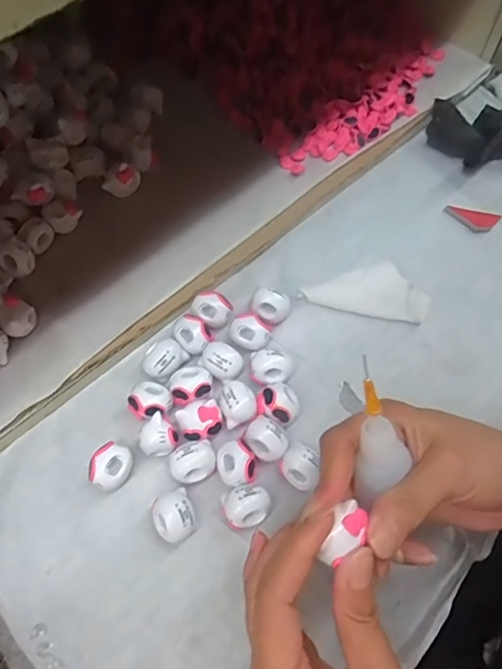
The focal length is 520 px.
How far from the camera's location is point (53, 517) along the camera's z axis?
0.943 feet

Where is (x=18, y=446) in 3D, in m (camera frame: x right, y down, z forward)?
(-0.137, 0.066, 0.307)

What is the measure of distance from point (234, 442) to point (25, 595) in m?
0.133

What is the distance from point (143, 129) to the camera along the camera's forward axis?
390mm

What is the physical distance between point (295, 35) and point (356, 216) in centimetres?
16.4

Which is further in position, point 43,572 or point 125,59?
point 125,59

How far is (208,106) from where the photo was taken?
404 mm

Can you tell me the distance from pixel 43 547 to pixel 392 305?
254mm

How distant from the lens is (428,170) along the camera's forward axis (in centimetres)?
40.2

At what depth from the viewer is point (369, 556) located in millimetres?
205

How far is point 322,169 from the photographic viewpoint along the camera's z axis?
0.381 metres

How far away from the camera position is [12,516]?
0.285 meters

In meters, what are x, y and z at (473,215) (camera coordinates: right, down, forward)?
(0.162, -0.087, 0.379)

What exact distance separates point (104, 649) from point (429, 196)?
360 millimetres

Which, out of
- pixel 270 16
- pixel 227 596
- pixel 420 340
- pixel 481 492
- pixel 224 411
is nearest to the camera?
pixel 481 492

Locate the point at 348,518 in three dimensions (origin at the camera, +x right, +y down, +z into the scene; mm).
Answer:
(39, 74, 210)

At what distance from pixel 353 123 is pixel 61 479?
1.034 feet

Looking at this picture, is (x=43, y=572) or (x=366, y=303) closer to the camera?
(x=43, y=572)

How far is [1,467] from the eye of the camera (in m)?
0.303

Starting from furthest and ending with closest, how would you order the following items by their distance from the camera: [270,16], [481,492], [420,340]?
[270,16], [420,340], [481,492]

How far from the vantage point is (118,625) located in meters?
0.269

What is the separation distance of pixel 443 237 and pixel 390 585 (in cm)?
23.7

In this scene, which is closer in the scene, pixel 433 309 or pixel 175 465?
pixel 175 465
